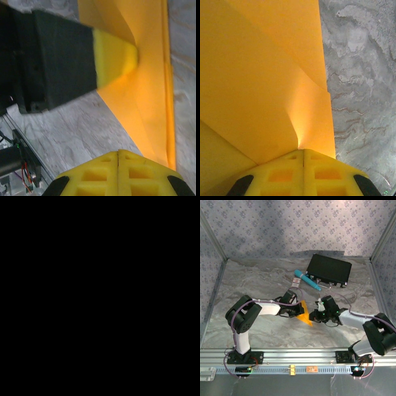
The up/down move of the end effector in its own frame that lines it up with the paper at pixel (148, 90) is three centimetres up.
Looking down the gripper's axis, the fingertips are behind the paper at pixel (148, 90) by four centimetres.
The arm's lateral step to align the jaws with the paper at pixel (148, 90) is two centimetres right.
